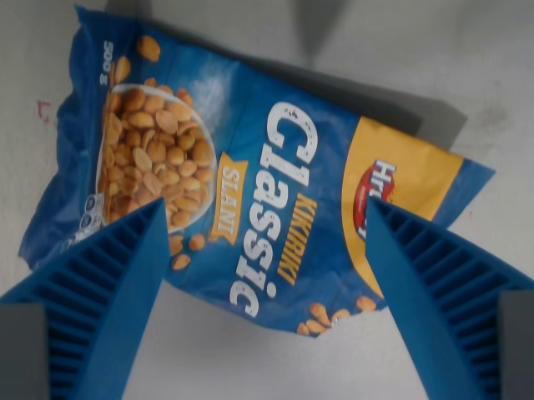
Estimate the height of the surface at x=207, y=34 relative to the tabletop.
Its height is 0.0 cm.

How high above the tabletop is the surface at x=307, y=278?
It's 2.8 cm up.

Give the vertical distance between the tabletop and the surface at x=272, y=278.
Its height is 2.2 cm.

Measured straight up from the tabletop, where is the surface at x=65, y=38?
Its height is 0.0 cm.

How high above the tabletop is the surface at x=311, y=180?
It's 2.1 cm up.

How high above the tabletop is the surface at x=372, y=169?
It's 2.8 cm up.

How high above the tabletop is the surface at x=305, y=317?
It's 3.0 cm up.

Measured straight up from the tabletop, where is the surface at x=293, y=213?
Its height is 2.0 cm.

